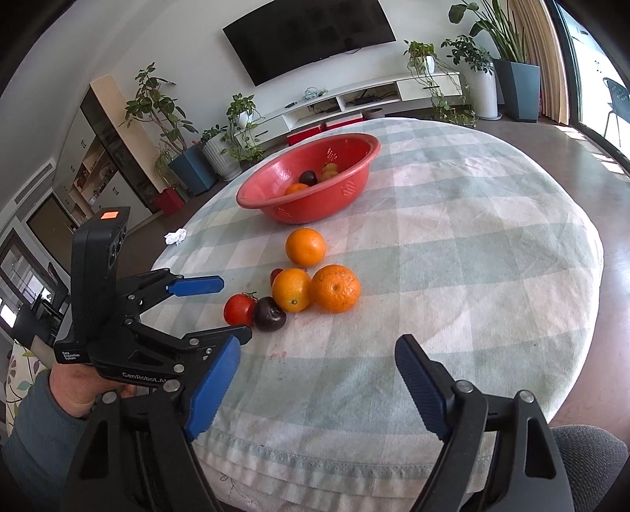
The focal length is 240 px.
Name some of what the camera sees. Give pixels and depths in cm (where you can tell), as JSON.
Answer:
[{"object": "grey seat", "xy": [582, 449]}, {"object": "tomato", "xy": [238, 309], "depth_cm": 20.5}, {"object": "oranges", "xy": [335, 288], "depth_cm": 17.3}, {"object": "crumpled white scrap", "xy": [175, 236], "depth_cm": 42.7}]

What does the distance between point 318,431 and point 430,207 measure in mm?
228

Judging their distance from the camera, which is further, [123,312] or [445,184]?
[445,184]

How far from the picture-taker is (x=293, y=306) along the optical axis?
0.628ft

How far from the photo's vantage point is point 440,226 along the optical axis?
0.671ft

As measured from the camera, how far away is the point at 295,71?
162.9 centimetres

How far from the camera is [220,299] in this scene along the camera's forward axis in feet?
0.869

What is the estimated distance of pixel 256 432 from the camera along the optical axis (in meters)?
0.142

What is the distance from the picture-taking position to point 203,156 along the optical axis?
7.222 feet

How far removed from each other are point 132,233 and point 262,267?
4241 mm

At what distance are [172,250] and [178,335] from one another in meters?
0.246

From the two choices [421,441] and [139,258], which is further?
[139,258]

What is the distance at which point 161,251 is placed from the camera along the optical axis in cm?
190.1

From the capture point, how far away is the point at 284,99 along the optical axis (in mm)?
1860

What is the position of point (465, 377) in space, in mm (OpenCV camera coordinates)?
(92, 64, 117)

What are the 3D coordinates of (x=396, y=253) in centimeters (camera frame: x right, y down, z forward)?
(7.2, -1.8, 20.7)

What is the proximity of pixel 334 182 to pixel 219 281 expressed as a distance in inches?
6.13
